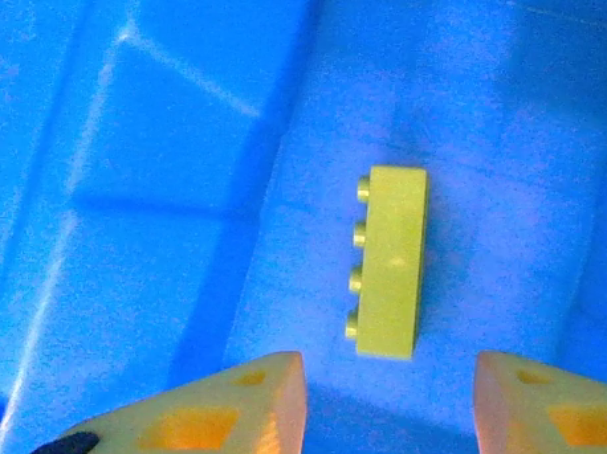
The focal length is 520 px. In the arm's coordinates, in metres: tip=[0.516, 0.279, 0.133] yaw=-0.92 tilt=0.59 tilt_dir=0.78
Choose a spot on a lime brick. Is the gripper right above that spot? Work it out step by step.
Lime brick: pixel (392, 261)
Going straight down, the gripper lands at: (409, 318)
Offset right in the picture ~ -0.005 m
Offset up in the picture ~ 0.019 m
Picture right, in the arm's axes = (cos(yaw), sin(yaw)) = (cos(-0.92), sin(-0.92)) = (0.606, -0.796)
Picture up, in the arm's axes = (-sin(yaw), cos(yaw)) = (0.796, 0.606)
Move = offset right * picture right + offset up * picture up = -0.005 * (0.606, -0.796) + 0.019 * (0.796, 0.606) = (0.012, 0.015) m
Goal = tip + move = (0.516, 0.279) + (0.012, 0.015) = (0.528, 0.294) m
Distance to move = sqrt(0.012**2 + 0.015**2) = 0.019 m
Lined up (within 0.02 m)? 0.019 < 0.02, so yes
